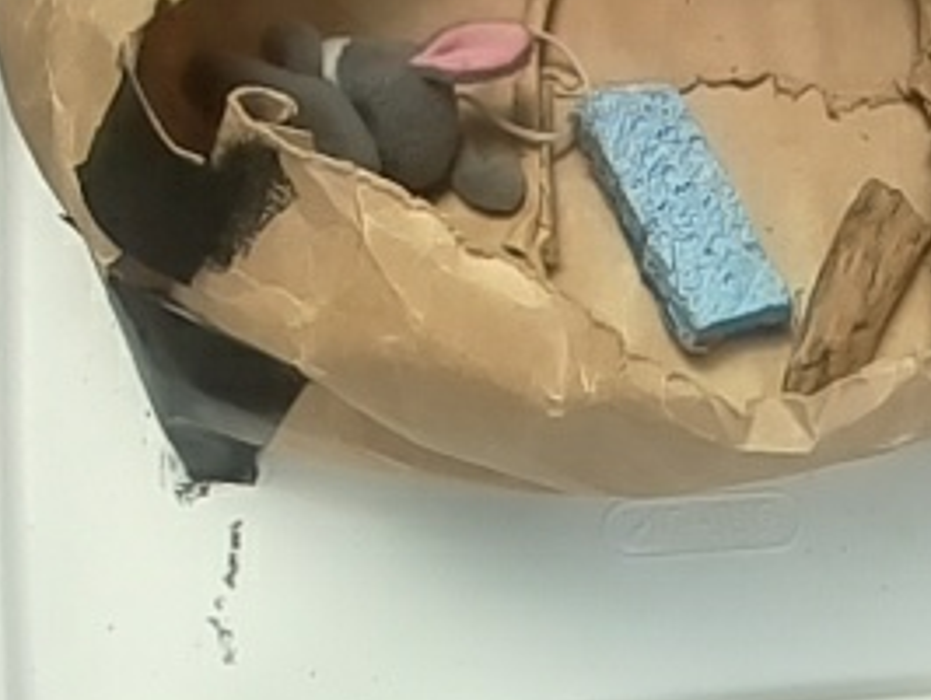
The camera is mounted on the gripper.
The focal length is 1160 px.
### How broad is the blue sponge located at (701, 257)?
0.028 m, roughly.

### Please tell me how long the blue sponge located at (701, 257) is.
Roughly 0.066 m.

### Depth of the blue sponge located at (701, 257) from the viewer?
About 0.279 m.

